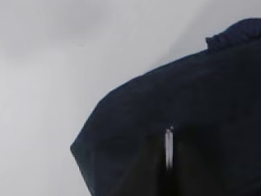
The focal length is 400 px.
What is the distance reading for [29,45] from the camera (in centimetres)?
34.0

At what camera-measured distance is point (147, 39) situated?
0.33 meters

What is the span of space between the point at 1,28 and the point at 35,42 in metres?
0.03

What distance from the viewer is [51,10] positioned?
1.118 feet

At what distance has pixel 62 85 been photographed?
33.5 centimetres

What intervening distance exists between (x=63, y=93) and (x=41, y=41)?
0.05 metres

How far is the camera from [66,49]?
338 millimetres

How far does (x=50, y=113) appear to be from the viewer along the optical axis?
0.33 metres

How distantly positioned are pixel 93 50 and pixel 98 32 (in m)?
0.01

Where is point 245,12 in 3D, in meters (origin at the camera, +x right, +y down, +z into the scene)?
(0.095, -0.071, 0.325)

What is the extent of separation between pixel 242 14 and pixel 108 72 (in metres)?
0.12

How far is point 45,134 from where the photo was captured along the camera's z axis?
0.33 m

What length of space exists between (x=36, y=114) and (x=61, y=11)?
8.7cm

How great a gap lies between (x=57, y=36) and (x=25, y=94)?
0.05 m

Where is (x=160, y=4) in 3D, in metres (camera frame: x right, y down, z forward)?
(0.025, -0.078, 0.334)

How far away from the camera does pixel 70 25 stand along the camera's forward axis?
0.34 metres

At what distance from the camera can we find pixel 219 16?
32.7 cm

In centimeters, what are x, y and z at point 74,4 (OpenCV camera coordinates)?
(-4.6, -7.8, 34.0)
